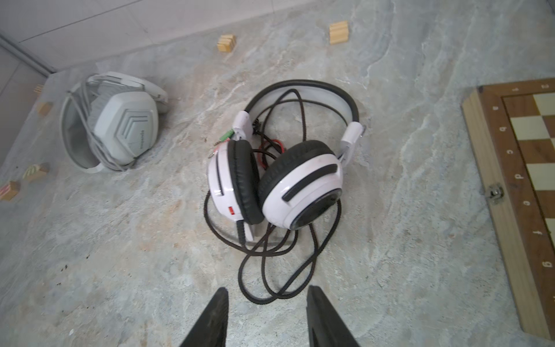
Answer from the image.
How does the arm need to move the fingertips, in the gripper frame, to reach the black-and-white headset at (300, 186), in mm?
32 mm right, then 8 mm up, then 96 mm forward

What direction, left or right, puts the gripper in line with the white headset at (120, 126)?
left

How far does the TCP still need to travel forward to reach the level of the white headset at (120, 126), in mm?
roughly 250 mm

